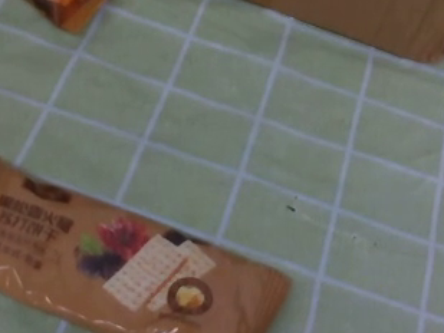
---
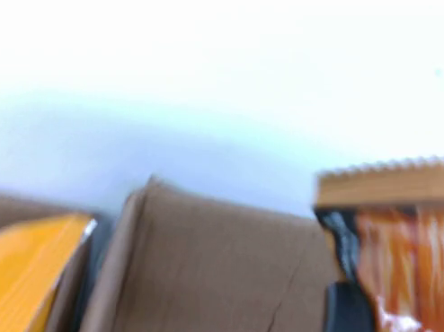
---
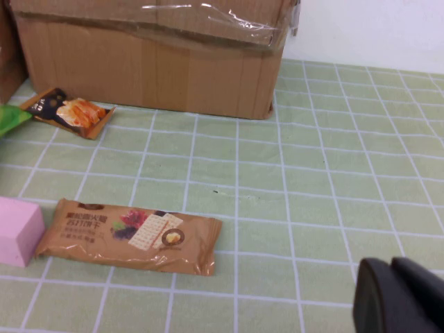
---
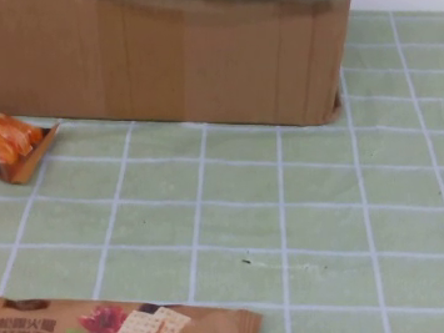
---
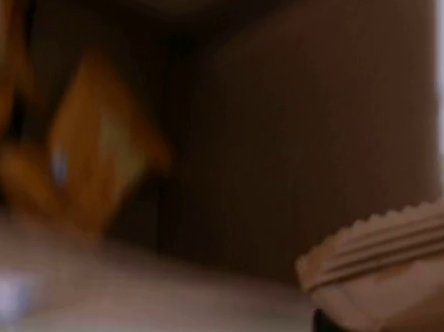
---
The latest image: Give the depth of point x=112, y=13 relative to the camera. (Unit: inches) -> 13.8 inches
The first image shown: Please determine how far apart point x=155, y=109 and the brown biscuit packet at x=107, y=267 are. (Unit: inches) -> 4.2 inches
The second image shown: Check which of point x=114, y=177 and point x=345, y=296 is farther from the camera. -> point x=114, y=177
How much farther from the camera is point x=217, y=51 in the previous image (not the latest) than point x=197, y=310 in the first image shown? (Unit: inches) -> 5.0 inches
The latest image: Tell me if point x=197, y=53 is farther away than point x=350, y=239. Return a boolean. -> true
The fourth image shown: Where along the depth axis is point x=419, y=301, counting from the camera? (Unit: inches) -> 14.8 inches
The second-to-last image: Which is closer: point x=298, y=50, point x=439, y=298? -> point x=439, y=298
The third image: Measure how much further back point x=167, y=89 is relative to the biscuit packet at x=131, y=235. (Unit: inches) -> 5.7 inches
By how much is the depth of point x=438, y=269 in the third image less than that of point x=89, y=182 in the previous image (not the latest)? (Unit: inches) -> 3.8 inches
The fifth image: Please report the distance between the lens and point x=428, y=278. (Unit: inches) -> 4.1 inches
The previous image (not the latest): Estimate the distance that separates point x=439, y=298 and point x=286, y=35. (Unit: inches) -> 7.0 inches
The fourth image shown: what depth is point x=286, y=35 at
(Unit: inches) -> 17.9 inches
